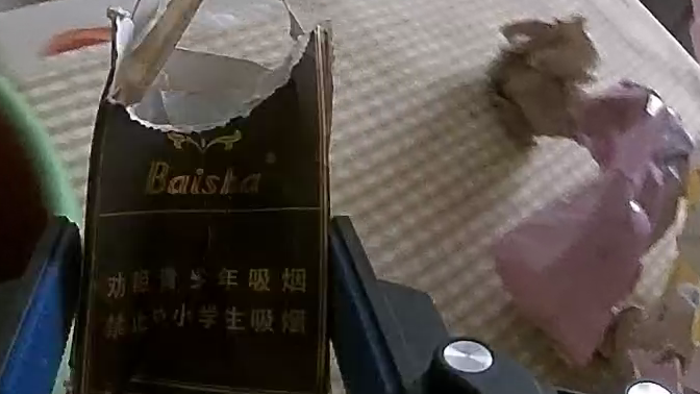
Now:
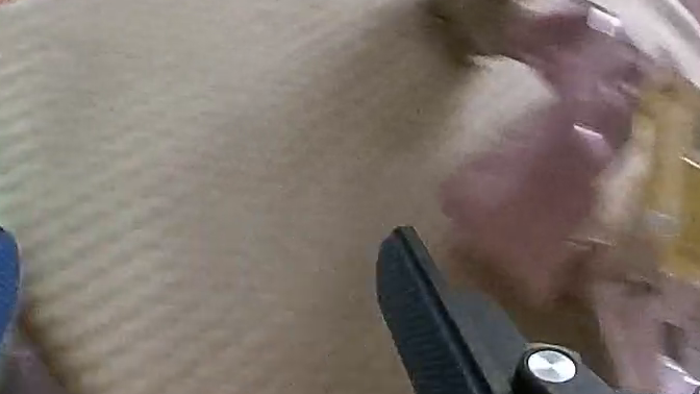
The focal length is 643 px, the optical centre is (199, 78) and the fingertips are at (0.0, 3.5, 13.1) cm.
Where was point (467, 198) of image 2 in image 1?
[513, 260]
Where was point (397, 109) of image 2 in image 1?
[460, 181]
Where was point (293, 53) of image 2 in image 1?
[365, 119]
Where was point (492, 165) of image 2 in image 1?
[539, 232]
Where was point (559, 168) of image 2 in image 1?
[603, 239]
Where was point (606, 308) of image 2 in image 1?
[639, 372]
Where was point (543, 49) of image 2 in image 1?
[595, 129]
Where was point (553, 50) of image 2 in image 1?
[604, 130]
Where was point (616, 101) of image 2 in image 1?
[657, 179]
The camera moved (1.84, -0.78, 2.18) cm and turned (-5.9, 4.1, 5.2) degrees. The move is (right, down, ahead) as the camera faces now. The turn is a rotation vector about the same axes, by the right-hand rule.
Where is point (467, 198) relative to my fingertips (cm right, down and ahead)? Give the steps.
Same point in image 1: (513, 260)
Lens distortion: too large to triangulate
Depth by eye ≈ 25.1 cm
Right of the camera ≈ 11.3 cm
Down from the camera ≈ 5.1 cm
Offset = (right, down, depth) - fingertips = (11.3, 5.1, 25.1) - (0.0, 3.5, 13.1) = (11.3, 1.6, 12.0) cm
Between the fingers? no
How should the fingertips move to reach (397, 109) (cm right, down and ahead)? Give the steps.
Same point in image 1: (460, 181)
Lens distortion: too large to triangulate
Depth by eye ≈ 31.0 cm
Right of the camera ≈ 9.9 cm
Down from the camera ≈ 1.6 cm
Offset = (right, down, depth) - fingertips = (9.9, 1.6, 31.0) - (0.0, 3.5, 13.1) = (9.9, -1.9, 17.9) cm
Between the fingers? no
